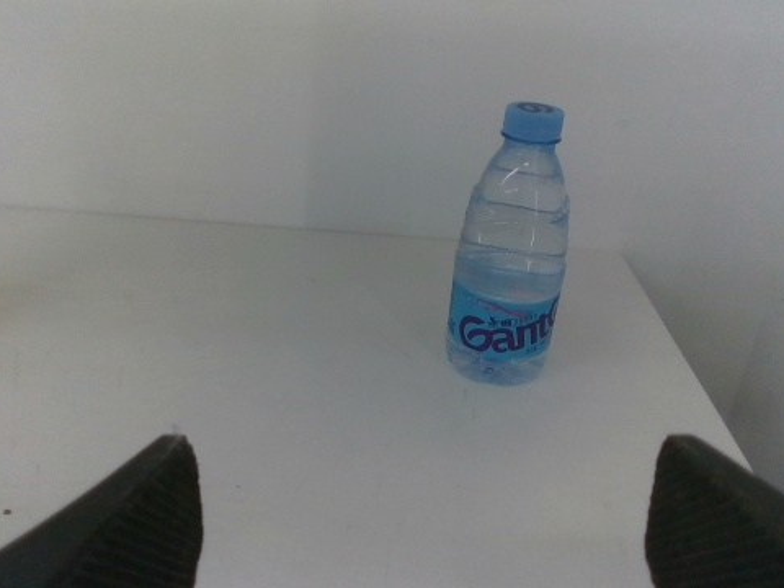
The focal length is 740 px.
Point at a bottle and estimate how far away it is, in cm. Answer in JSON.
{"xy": [508, 271], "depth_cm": 41.1}
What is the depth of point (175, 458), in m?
0.11
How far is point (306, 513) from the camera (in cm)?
34.0
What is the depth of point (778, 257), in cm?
63.6
